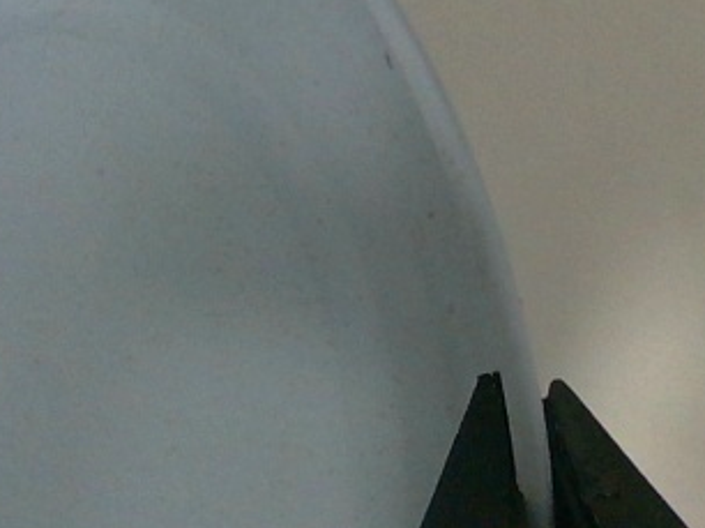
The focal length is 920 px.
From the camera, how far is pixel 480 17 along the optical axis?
0.589 ft

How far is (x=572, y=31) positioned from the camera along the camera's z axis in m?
0.176

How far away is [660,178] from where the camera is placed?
0.173 metres

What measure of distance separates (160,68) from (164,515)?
0.220ft

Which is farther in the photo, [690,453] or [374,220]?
[690,453]

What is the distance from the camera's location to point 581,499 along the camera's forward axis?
3.09 inches

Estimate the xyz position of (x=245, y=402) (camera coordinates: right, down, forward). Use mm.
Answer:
(-15, 19, 133)

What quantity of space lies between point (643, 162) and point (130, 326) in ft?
0.325

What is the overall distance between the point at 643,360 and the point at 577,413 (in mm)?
93

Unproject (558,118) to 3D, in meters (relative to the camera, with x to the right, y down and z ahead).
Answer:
(0.041, -0.029, 0.177)

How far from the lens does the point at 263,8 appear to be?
0.428 feet

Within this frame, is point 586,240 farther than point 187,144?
Yes

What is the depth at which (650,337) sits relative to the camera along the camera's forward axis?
174 mm

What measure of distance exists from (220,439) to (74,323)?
0.108 ft

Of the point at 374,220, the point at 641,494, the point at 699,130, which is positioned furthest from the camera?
the point at 699,130

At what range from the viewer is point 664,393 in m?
0.174

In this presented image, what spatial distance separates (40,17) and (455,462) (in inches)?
4.26

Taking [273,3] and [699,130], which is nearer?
[273,3]

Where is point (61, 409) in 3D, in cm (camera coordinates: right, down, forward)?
(-4.6, 2.3, 15.1)

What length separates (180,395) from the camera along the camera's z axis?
0.139m

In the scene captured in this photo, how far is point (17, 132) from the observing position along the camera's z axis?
157 mm

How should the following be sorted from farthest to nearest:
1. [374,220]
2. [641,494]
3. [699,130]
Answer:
[699,130]
[374,220]
[641,494]

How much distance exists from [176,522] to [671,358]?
95mm
